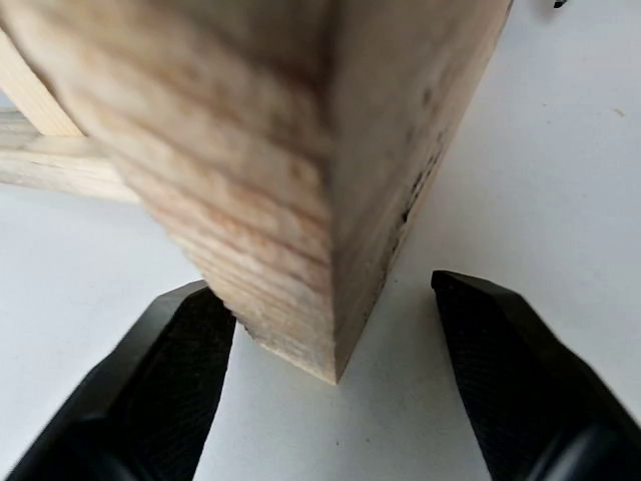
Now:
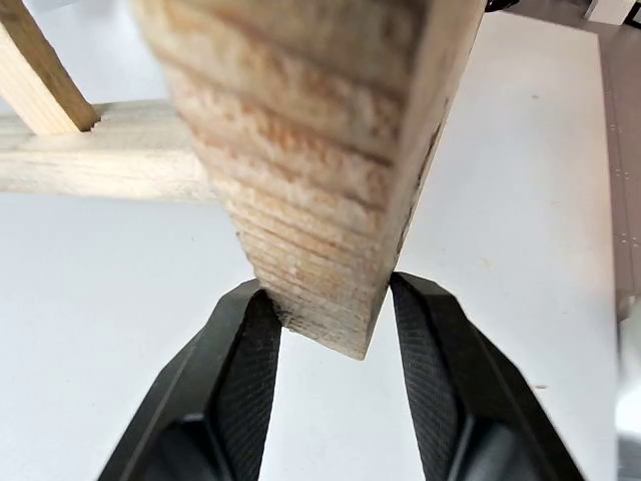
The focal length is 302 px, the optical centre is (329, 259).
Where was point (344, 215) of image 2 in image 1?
moved
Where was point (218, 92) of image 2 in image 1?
moved
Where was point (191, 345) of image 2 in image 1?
on the gripper
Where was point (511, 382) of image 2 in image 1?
on the gripper
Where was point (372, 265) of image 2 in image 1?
moved
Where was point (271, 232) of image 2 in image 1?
moved
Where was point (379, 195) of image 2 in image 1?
moved
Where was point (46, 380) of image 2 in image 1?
out of view
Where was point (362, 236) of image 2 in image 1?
moved
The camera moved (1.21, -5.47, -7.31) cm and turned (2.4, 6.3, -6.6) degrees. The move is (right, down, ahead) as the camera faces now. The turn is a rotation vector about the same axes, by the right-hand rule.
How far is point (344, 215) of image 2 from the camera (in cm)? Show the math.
Same point in image 1: it moved, so can't triangulate
Depth by eye ≈ 5.3 cm
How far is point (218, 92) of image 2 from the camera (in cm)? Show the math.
Same point in image 1: it moved, so can't triangulate
Depth by eye ≈ 4.2 cm
